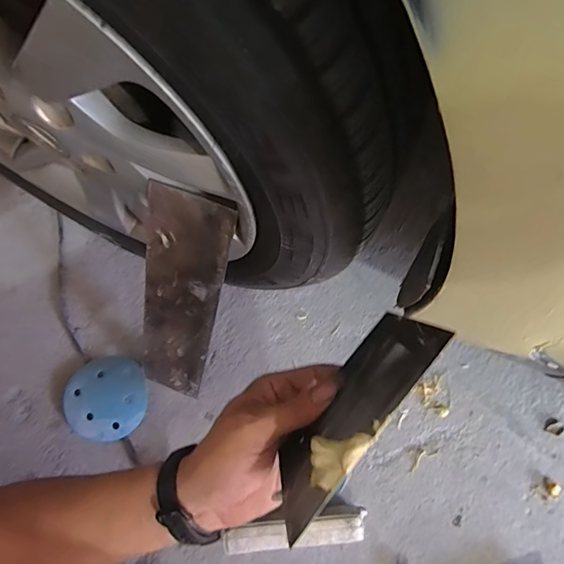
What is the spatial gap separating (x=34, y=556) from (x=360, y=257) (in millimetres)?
538

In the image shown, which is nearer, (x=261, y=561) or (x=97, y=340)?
(x=261, y=561)

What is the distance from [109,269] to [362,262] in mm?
393

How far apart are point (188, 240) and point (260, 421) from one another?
8.67 inches

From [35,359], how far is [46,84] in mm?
429

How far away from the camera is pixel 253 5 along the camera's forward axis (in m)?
0.194

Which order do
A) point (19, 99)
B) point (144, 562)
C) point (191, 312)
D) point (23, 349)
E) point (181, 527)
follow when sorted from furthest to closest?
point (23, 349) → point (144, 562) → point (191, 312) → point (19, 99) → point (181, 527)

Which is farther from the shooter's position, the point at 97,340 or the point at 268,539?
the point at 97,340

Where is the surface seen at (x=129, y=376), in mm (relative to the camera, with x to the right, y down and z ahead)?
(-208, 129, 601)

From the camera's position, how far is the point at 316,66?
0.724 feet

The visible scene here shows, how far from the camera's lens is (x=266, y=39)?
0.207 metres

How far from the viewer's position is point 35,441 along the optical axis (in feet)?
1.939

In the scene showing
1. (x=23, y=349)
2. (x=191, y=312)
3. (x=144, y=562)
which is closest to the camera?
(x=191, y=312)

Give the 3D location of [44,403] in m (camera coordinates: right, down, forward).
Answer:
(-0.322, 0.165, 0.599)

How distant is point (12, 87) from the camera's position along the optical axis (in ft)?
1.164

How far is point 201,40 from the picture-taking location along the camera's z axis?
210mm

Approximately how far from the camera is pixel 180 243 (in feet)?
1.455

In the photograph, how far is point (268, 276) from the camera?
18.56 inches

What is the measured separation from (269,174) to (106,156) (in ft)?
0.693

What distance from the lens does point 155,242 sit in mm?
450

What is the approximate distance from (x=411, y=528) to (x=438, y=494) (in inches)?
2.23

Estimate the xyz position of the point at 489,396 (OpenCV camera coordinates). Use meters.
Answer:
(0.299, 0.165, 0.635)

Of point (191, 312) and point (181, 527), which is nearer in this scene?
point (181, 527)
